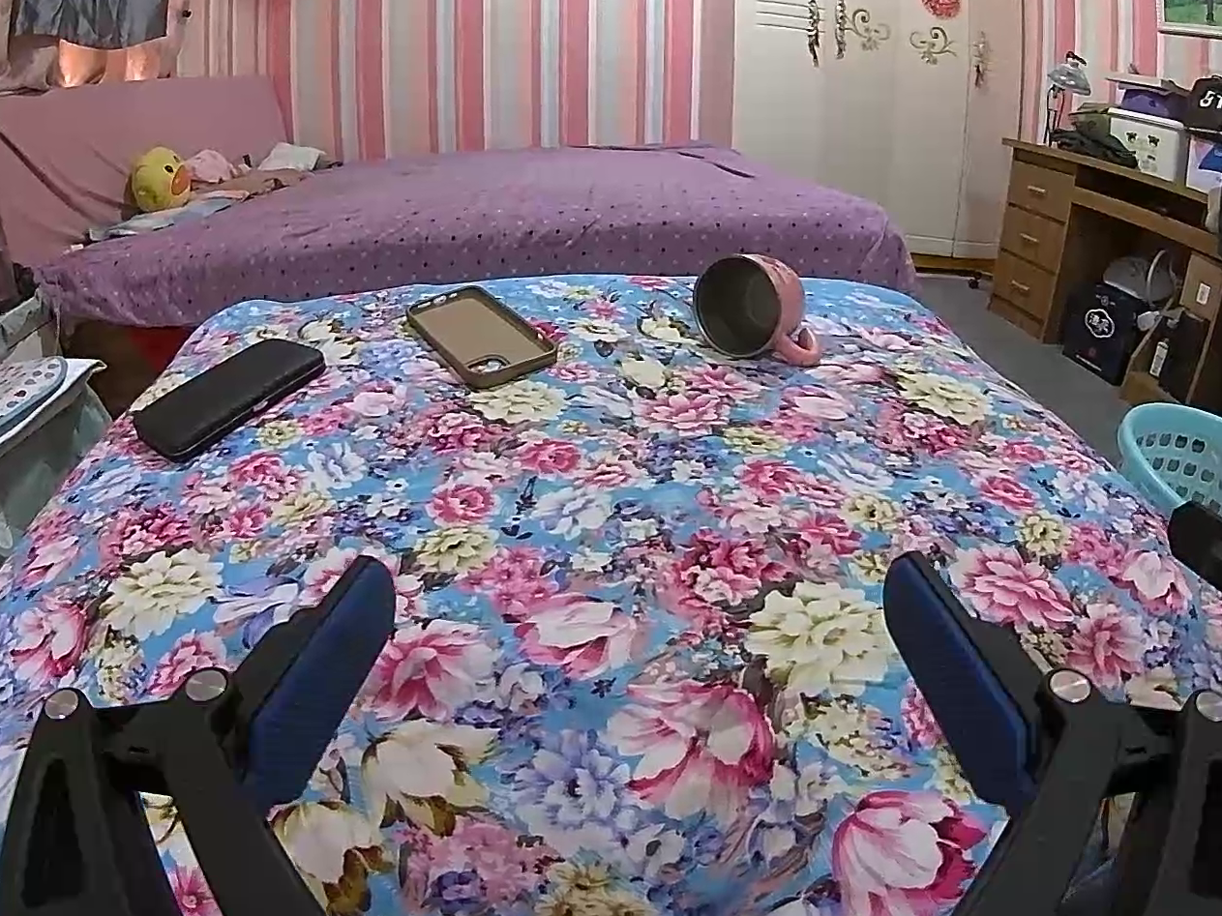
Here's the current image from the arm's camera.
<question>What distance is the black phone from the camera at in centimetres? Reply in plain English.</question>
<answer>I'd estimate 33.2 centimetres.</answer>
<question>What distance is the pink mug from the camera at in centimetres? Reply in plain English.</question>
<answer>I'd estimate 44.7 centimetres.</answer>
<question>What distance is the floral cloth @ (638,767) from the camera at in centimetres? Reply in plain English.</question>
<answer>I'd estimate 16.8 centimetres.</answer>
